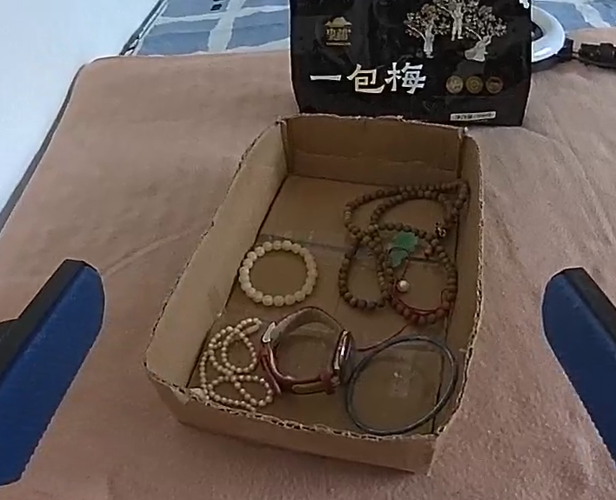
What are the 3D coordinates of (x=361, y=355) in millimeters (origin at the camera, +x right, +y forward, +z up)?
(34, 349, -70)

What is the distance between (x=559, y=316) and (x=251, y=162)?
33.2cm

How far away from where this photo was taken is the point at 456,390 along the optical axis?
277mm

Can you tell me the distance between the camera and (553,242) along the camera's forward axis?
0.396 m

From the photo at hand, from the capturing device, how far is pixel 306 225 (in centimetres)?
43.1

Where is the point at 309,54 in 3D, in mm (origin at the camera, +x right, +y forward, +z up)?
(1, 486, 185)

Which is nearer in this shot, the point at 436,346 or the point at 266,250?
the point at 436,346

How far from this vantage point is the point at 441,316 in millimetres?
358

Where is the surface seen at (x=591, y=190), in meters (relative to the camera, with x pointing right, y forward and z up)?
(0.251, 0.431, 0.042)

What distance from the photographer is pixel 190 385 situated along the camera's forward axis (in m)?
0.342

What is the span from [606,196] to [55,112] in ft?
1.973

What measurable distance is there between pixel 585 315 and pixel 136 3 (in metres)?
0.894

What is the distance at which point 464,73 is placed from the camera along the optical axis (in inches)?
18.86

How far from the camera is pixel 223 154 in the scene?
1.684 feet

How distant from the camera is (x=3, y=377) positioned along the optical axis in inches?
2.95

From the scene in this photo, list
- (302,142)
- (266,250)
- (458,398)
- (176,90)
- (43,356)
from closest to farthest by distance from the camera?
(43,356) → (458,398) → (266,250) → (302,142) → (176,90)

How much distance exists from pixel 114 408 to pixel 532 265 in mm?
312

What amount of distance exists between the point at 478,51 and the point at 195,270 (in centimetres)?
33.2

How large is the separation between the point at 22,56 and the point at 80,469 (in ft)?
1.399

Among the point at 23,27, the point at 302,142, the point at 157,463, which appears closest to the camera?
the point at 157,463

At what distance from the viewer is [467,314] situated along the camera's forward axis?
31.1 centimetres

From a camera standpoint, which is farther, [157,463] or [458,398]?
[157,463]

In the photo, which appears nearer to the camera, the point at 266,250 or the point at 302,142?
the point at 266,250
